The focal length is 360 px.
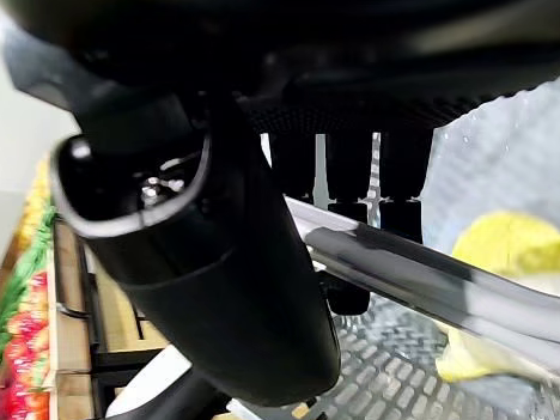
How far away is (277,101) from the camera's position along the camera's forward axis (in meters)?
0.064

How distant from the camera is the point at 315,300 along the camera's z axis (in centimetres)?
7.6

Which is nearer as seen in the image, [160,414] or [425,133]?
[425,133]

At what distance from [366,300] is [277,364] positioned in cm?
7.2

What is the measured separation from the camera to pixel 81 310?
0.864m

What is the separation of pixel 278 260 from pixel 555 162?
1.056 feet

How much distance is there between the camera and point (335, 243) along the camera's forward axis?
0.108m

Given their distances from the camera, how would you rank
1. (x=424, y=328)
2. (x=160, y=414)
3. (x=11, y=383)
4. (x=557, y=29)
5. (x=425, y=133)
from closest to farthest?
(x=557, y=29), (x=425, y=133), (x=160, y=414), (x=424, y=328), (x=11, y=383)

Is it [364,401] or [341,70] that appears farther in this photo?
[364,401]

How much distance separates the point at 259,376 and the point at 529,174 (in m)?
0.318

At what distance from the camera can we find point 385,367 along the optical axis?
1.002ft

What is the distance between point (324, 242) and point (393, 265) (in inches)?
0.85

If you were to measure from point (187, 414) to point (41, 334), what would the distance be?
0.800 m

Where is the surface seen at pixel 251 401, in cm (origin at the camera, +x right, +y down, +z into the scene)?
(-0.7, 4.7, 8.6)

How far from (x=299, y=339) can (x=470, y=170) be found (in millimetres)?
310

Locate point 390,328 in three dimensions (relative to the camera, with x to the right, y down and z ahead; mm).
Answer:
(108, 115, 334)

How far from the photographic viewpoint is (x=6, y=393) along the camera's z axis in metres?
0.828

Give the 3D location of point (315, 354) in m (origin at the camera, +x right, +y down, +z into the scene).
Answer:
(0.008, 0.033, 0.079)

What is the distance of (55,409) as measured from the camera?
64.4 centimetres

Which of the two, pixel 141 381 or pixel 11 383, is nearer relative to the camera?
pixel 141 381

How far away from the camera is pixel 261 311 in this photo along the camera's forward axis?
66 millimetres

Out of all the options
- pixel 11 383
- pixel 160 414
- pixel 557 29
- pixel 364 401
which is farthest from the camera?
pixel 11 383

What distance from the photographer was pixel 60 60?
0.180 feet
